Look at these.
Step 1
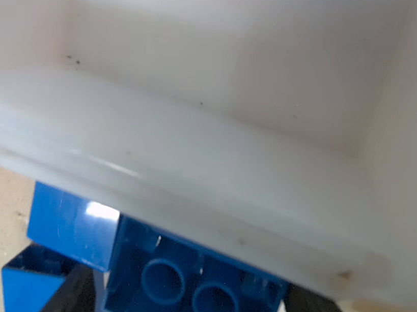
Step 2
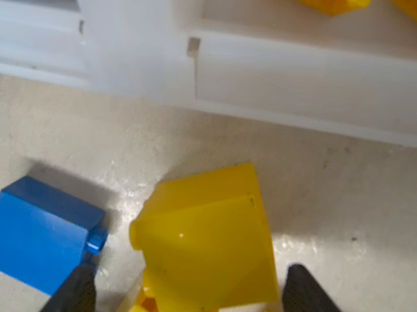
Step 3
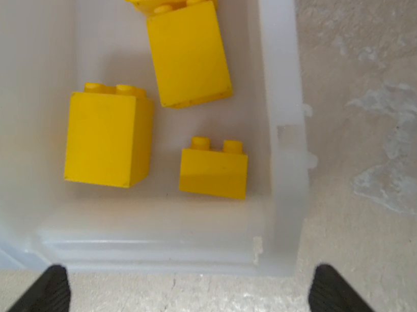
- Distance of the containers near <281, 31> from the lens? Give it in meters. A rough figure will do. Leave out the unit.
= 0.10
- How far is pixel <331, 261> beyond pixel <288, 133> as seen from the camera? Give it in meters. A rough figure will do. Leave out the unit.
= 0.08
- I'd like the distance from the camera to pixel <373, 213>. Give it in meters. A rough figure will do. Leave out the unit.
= 0.18
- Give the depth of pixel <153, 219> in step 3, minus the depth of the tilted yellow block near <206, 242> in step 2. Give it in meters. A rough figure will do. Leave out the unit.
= 0.04
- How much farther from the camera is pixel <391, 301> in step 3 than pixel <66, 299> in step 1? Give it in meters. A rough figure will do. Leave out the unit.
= 0.10
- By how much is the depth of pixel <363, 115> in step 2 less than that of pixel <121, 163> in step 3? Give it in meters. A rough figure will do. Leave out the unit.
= 0.06
